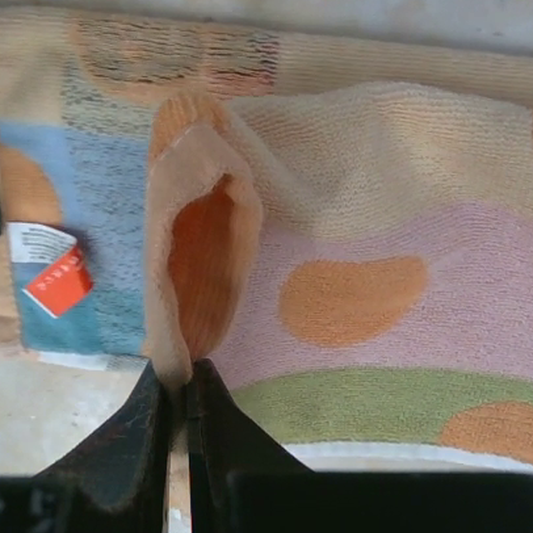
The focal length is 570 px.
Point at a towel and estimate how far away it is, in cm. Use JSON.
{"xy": [443, 226], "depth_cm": 16.1}
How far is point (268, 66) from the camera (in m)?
0.155
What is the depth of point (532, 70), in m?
0.153
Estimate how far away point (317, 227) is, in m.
0.161
